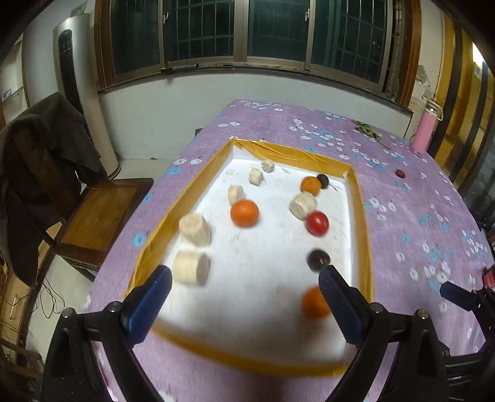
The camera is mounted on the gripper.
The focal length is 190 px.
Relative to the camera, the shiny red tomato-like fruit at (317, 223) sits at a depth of 22 cm.
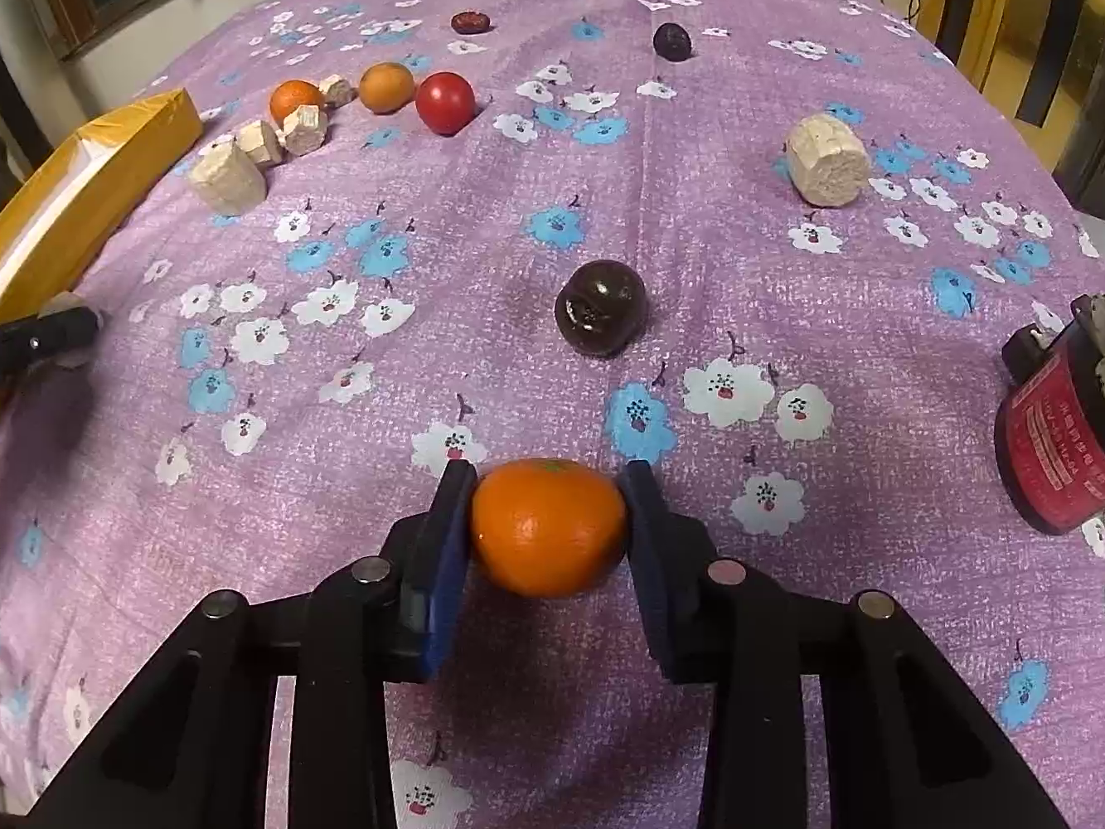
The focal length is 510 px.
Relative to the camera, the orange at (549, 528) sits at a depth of 9 cm.
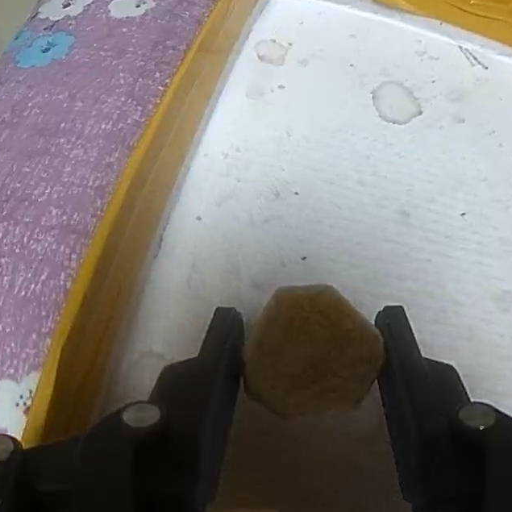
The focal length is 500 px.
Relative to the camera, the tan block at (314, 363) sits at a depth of 9 cm.
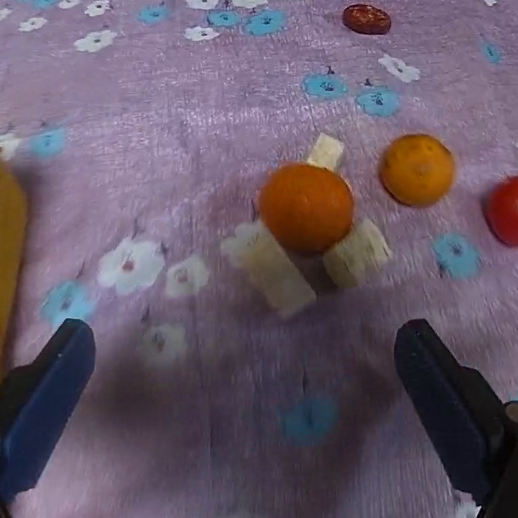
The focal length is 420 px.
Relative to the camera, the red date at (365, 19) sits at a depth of 23 cm.
